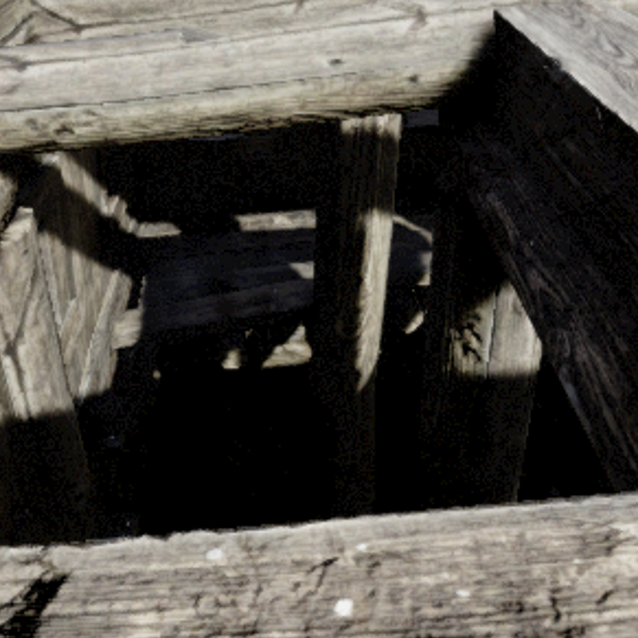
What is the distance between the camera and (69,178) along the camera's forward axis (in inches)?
189

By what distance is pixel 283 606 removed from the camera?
34.7 inches

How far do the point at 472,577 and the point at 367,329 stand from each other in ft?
15.0

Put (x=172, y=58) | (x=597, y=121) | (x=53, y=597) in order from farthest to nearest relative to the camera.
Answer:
(x=172, y=58), (x=597, y=121), (x=53, y=597)

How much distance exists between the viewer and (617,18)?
2.31 meters

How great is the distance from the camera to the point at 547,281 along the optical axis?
6.94ft

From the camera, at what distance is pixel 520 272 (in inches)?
89.3

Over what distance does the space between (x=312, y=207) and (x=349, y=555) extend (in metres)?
6.83

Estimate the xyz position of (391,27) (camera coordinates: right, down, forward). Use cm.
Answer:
(26, -108, 247)

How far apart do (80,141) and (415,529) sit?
220cm

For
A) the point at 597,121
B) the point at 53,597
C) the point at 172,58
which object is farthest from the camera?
the point at 172,58

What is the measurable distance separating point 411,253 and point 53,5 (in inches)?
163

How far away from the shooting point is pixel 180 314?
20.9ft

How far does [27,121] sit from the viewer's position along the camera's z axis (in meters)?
2.50

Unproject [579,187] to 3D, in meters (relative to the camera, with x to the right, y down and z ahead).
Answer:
(0.73, -0.39, 2.02)

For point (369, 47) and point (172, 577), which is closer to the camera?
point (172, 577)

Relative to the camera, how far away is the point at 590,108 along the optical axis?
75.5 inches

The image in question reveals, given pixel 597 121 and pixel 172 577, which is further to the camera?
pixel 597 121

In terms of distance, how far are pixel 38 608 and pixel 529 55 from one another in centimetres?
208

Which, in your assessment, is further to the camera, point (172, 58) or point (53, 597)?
point (172, 58)

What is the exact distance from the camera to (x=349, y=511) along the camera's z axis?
22.2ft

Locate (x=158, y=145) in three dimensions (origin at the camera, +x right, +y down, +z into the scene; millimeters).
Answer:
(-1688, -1842, 7021)

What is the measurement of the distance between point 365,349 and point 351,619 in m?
4.74
